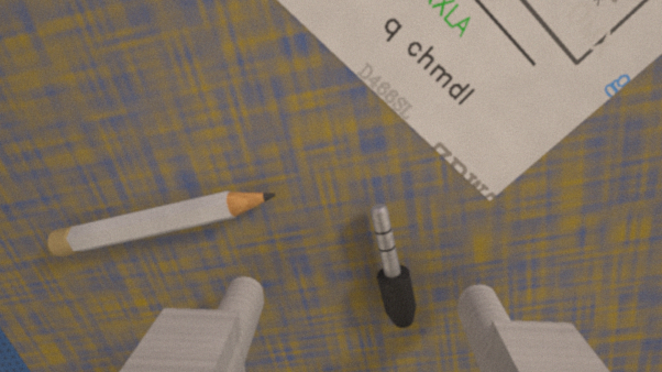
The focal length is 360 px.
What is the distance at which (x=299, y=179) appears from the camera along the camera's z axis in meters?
0.135

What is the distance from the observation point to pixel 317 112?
125 mm

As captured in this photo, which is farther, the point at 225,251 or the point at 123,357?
the point at 123,357

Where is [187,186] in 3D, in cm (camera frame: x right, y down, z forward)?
(-5.5, 0.0, 13.8)

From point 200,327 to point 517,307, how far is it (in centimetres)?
12.8

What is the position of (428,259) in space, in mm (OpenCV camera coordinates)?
(40, 30, 145)

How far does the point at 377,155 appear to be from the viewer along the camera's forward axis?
130 mm

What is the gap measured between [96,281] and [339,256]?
0.107 metres

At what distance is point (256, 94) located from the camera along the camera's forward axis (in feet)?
0.407

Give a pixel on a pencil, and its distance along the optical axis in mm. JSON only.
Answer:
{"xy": [153, 221], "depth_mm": 133}

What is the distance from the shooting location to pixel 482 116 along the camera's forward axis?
123 millimetres

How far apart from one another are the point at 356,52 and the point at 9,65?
0.394 feet

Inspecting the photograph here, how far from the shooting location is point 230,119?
0.128 m

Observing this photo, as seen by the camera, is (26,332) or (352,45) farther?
(26,332)

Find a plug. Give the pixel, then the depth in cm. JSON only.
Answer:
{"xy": [393, 275], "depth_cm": 13.7}

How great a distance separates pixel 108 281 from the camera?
15.6 centimetres

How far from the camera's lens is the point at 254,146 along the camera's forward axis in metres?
0.131

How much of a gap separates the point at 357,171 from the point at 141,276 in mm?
105
